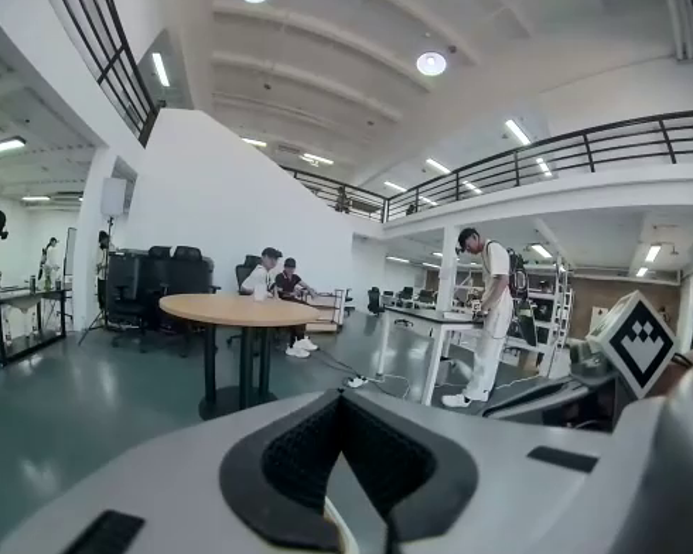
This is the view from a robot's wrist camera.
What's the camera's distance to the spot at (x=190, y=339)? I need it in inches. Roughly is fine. Around 85 in
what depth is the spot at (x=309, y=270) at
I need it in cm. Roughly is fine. Around 361 cm
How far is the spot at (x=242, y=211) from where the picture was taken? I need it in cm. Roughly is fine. Around 309 cm
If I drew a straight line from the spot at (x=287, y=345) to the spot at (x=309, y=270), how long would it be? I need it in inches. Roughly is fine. Around 56 in
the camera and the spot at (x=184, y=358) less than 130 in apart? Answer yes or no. Yes
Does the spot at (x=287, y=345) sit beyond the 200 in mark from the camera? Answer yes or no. No
